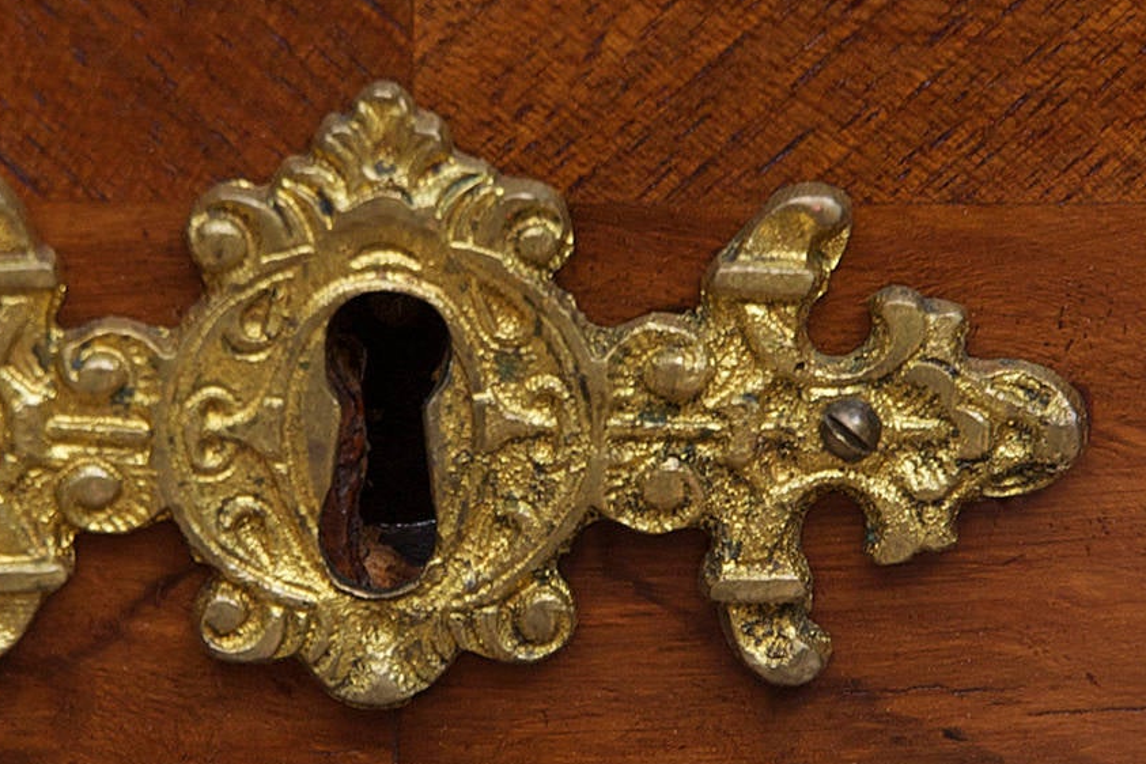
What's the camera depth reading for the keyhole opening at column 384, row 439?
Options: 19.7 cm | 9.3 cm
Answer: 19.7 cm
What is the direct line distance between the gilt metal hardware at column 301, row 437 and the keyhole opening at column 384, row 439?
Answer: 1.0 cm
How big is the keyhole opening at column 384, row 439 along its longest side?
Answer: 2.1 cm
